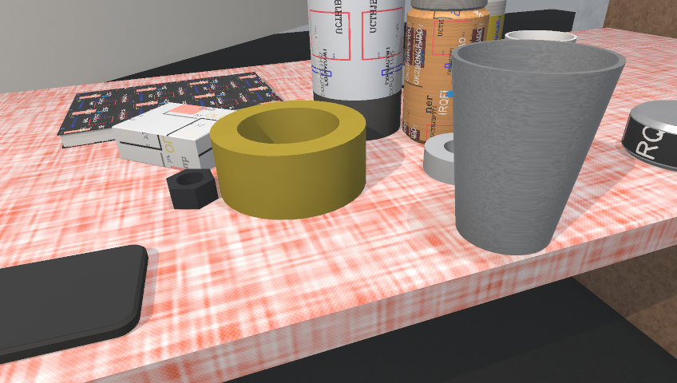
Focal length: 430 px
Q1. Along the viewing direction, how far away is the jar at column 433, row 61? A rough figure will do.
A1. about 0.36 meters

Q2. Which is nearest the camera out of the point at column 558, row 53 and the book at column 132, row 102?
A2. the point at column 558, row 53

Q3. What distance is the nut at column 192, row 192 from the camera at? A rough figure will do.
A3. about 0.31 meters

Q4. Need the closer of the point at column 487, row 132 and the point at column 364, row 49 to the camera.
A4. the point at column 487, row 132

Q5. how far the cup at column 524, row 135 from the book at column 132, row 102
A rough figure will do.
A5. about 0.44 meters

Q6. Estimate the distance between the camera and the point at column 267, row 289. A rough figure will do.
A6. about 0.24 meters

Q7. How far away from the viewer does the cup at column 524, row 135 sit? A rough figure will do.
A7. about 0.21 meters

